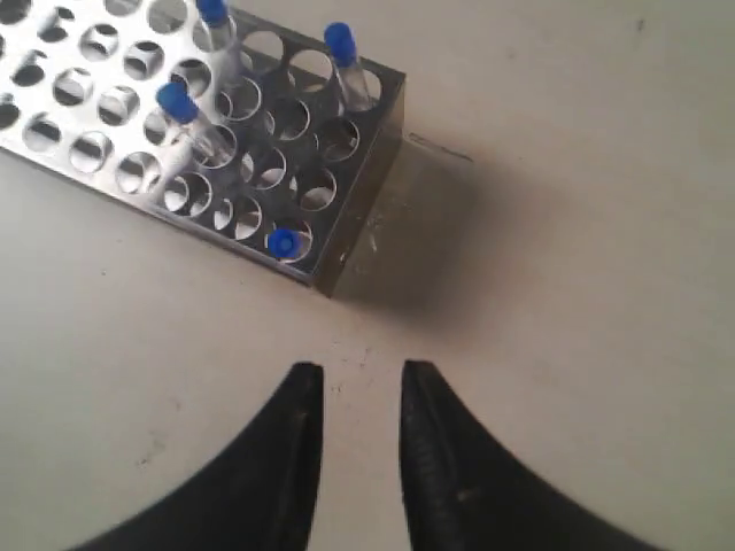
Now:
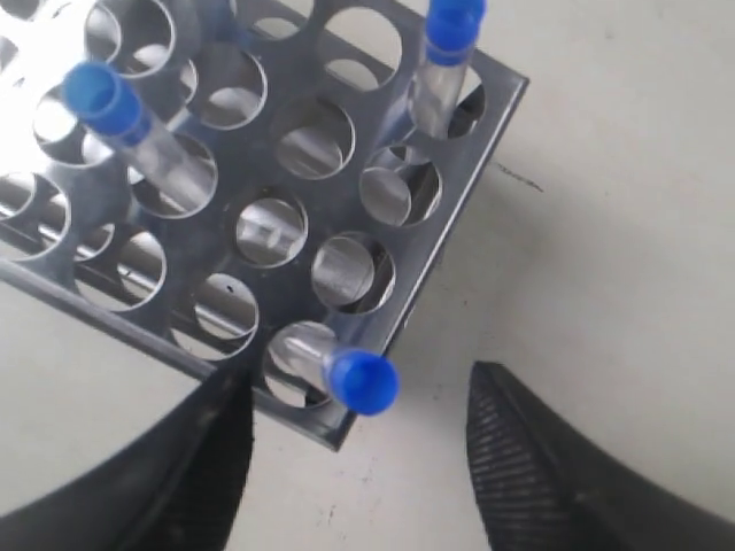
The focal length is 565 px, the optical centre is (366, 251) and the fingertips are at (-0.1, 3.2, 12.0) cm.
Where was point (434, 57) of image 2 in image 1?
[334, 62]
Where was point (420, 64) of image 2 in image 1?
[338, 72]
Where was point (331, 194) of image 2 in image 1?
[298, 147]
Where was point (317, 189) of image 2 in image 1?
[290, 146]
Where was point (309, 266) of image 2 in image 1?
[287, 186]
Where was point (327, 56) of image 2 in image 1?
[302, 83]
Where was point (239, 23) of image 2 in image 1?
[250, 71]
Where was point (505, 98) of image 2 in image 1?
[394, 87]
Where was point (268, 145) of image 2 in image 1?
[261, 125]
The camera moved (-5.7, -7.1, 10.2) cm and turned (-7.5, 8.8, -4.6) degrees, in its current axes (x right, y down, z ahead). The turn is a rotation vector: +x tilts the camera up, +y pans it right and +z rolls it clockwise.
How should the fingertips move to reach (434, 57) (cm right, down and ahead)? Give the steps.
Match in image 1: (334, 62)
Lens distortion: small
Corrected for the turn = (334, 62) rotated by (7.5, -8.8, 4.6) degrees = (261, -35)
Disparity in x = 261 - 434 = -173 px
Pixels from centre = 261 - 366 = -105 px
Depth = (focal length * move right - pixels from centre * move ahead) / disparity = (565 * (-5.7) - (-105) * 10.2) / (-173) = (-3220.5 - (-1071)) / (-173) = -2149.5 / (-173) = 12.4 cm
Right of the camera = (x - centre x) * depth / focal length = (434 - 366) * 12.4 / 565 = 1.5 cm
Down from the camera = (y - centre y) * depth / focal length = (57 - 251) * 12.4 / 565 = -4.3 cm
From the fingertips = (right, down, depth) - fingertips = (1.5, -4.3, 12.4) - (-0.1, 3.2, 12.0) = (1.6, -7.5, 0.4) cm
Is that point where the fingertips would close? no
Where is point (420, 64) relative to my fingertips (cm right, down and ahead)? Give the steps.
Match in image 1: (338, 72)
Lens distortion: small
Corrected for the turn = (338, 72) rotated by (7.5, -8.8, 4.6) degrees = (264, -23)
Disparity in x = 264 - 420 = -156 px
Pixels from centre = 264 - 366 = -102 px
Depth = (focal length * move right - pixels from centre * move ahead) / disparity = (565 * (-5.7) - (-102) * 10.2) / (-156) = (-3220.5 - (-1040.4)) / (-156) = -2180.1 / (-156) = 14.0 cm
Right of the camera = (x - centre x) * depth / focal length = (420 - 366) * 14.0 / 565 = 1.3 cm
Down from the camera = (y - centre y) * depth / focal length = (64 - 251) * 14.0 / 565 = -4.6 cm
From the fingertips = (right, down, depth) - fingertips = (1.3, -4.6, 14.0) - (-0.1, 3.2, 12.0) = (1.4, -7.8, 2.0) cm
Is that point where the fingertips would close? no
